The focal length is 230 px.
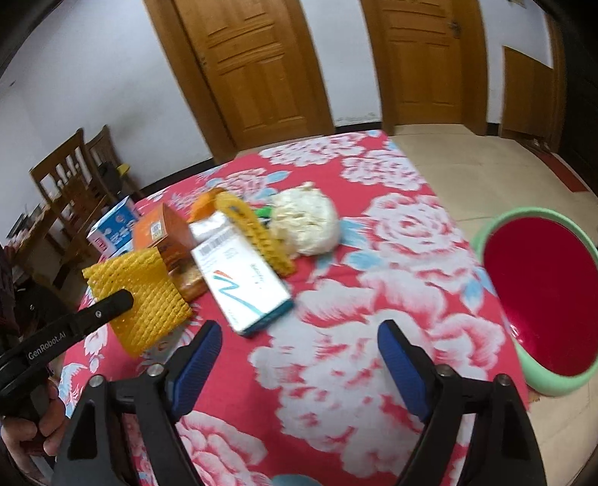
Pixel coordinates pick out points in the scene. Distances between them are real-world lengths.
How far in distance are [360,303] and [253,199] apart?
8.08 inches

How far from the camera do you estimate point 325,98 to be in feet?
4.572

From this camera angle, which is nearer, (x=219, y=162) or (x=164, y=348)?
(x=164, y=348)

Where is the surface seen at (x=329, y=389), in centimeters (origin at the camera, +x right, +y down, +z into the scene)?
(2.0, 9.4, 12.9)

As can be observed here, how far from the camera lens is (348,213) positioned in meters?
0.239

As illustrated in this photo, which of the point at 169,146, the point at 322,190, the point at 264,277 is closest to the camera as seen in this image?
the point at 264,277

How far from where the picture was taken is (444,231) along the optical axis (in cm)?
19.0

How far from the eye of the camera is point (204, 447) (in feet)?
0.364

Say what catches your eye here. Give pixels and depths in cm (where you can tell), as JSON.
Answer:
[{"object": "white box", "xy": [241, 278], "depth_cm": 17.7}, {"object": "red basin", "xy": [541, 297]}]

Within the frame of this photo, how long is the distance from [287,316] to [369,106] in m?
1.702

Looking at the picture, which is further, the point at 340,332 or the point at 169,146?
the point at 169,146

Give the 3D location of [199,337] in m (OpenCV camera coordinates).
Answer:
(-0.046, 0.043, 0.094)

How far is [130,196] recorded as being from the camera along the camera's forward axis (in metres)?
1.928

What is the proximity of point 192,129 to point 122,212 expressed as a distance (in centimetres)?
159.7

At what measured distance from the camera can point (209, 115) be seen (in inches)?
62.26

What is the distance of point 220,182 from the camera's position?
38.0 cm

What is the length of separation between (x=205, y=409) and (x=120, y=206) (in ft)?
1.161

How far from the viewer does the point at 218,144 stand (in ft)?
5.705
